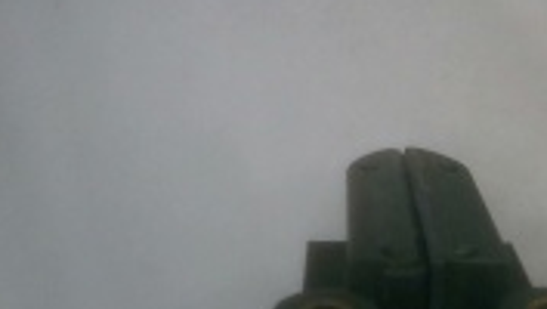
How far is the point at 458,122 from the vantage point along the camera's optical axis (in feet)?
0.41

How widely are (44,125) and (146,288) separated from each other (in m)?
0.04

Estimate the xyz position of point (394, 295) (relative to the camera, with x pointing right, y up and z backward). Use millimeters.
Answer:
(13, -15, -73)

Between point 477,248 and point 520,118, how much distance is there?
0.06 m

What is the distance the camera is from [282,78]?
137mm

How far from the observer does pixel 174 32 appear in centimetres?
14.9

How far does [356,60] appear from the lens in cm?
13.5

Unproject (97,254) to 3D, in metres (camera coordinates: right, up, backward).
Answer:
(-0.032, -0.019, -0.129)

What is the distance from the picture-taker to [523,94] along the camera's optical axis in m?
0.12

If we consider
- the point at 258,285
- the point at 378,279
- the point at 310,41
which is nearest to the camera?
the point at 378,279

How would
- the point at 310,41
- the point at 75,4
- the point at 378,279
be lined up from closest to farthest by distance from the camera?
the point at 378,279 < the point at 310,41 < the point at 75,4

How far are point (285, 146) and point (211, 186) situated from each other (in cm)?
1.6

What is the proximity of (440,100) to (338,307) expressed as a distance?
6.7 cm

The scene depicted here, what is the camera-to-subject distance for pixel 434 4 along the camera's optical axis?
13.6 centimetres

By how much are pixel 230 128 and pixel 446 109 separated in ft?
0.14

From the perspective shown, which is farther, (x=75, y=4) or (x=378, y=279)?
(x=75, y=4)

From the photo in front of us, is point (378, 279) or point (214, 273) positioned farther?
point (214, 273)

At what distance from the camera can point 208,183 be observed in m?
0.13

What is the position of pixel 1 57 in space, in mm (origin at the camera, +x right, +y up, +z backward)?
(-60, 22, -157)

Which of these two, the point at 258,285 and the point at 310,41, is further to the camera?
the point at 310,41

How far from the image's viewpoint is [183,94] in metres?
0.14

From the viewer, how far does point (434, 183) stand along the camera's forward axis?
0.288 feet

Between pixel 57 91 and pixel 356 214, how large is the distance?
0.09m
